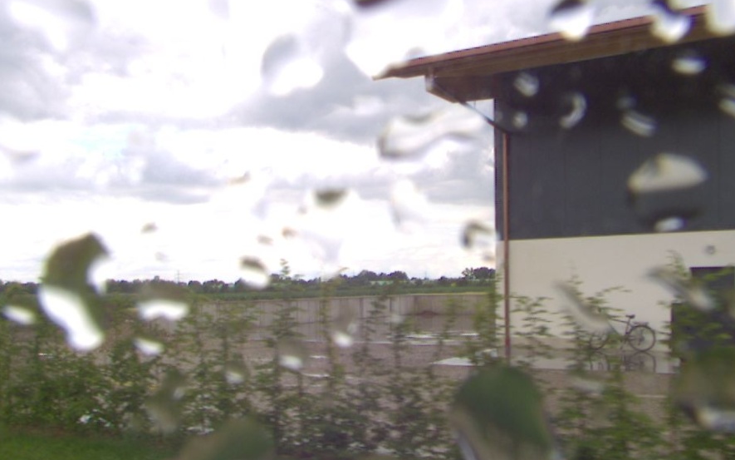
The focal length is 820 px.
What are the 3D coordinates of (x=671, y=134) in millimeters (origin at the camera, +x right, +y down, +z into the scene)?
(8048, -2399, 22184)

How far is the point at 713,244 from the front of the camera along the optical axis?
2151cm

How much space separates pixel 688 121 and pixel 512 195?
16.7 ft

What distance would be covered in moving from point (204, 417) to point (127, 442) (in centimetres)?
101

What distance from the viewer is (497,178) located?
80.5 feet

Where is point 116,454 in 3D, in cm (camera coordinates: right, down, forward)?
(-276, 237, 870)

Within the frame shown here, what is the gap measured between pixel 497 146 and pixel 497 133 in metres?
0.38

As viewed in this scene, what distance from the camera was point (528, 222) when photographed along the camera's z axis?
78.7 ft

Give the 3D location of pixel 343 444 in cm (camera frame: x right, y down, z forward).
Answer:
(-24, 206, 801)

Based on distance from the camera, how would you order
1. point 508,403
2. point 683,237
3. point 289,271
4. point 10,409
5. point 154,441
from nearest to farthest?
point 508,403, point 289,271, point 154,441, point 10,409, point 683,237

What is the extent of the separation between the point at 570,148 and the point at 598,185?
4.24 ft

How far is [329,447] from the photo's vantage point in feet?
26.5

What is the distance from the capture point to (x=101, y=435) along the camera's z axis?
933cm

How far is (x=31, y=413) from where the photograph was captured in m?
10.2

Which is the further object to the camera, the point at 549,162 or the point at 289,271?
the point at 549,162

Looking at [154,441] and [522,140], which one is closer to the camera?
[154,441]

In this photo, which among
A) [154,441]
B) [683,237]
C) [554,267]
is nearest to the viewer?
[154,441]

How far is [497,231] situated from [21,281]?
16020 mm

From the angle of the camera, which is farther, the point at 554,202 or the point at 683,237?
the point at 554,202

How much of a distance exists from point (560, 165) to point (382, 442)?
17.1 meters

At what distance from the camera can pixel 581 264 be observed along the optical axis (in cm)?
2317

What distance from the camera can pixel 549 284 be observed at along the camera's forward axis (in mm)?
23594

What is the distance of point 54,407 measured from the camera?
33.3 feet
